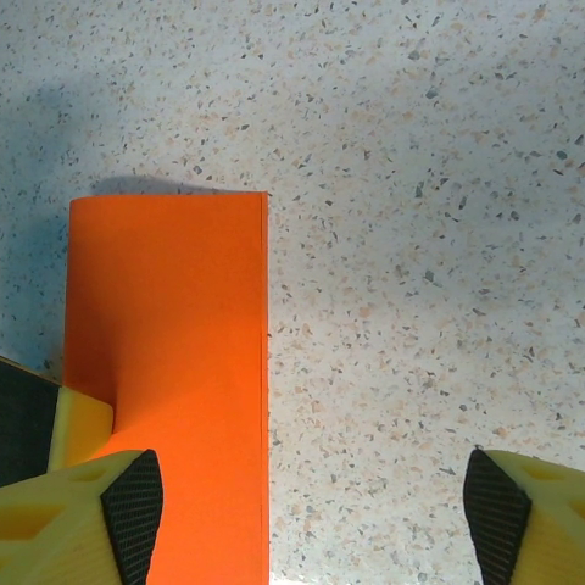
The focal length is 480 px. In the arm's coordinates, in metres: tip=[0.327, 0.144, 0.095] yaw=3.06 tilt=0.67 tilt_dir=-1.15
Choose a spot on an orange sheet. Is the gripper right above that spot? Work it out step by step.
Orange sheet: at (166, 310)
Where the gripper would land: (396, 417)
Error right in the image: about -0.092 m
Error up in the image: about 0.043 m
Image right, in the arm's axes = (cos(yaw), sin(yaw)) = (cos(3.06), sin(3.06)) = (-0.997, 0.082)
Image up, in the arm's axes = (-sin(yaw), cos(yaw)) = (-0.082, -0.997)
Move = error right * image right + error up * image up = -0.092 * (-0.997, 0.082) + 0.043 * (-0.082, -0.997) = (0.088, -0.050) m
New position = tip + move = (0.327, 0.144) + (0.088, -0.050) = (0.415, 0.094) m
Length of the move = sqrt(0.088^2 + (-0.050)^2) = 0.101 m
Lined up (within 0.02 m)? 0.101 >= 0.02, so no
